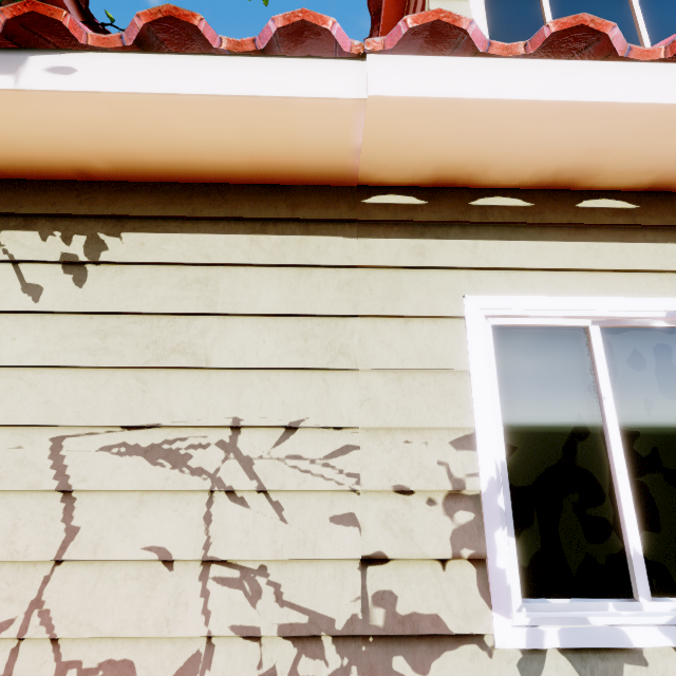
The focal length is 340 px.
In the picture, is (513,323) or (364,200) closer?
(513,323)

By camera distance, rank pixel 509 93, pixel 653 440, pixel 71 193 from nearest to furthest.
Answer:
pixel 509 93 → pixel 653 440 → pixel 71 193

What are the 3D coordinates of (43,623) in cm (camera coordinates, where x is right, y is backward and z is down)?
(-108, -124, 105)

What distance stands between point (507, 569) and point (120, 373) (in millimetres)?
1799

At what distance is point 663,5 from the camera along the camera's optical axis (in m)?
2.18

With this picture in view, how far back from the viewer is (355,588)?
1302mm

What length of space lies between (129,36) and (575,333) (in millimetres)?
2270

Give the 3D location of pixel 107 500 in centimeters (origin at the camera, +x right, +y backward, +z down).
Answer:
(-93, -136, 65)

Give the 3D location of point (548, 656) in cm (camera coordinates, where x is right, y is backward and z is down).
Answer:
(79, -127, 119)

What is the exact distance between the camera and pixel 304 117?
1359 millimetres

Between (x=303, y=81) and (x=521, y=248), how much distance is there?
1231mm

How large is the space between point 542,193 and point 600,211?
0.99 ft

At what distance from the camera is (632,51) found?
1.32m

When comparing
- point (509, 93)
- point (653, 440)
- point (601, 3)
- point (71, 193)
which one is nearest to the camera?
point (509, 93)

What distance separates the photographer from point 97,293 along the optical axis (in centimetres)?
156

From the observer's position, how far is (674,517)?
4.73ft

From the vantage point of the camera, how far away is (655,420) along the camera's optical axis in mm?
1540

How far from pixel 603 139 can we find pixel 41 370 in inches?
104

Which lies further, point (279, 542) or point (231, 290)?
point (231, 290)

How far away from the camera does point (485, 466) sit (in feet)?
4.64

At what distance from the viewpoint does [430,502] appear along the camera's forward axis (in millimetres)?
1388

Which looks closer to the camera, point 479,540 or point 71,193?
point 479,540

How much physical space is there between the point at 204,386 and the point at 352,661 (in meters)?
1.19
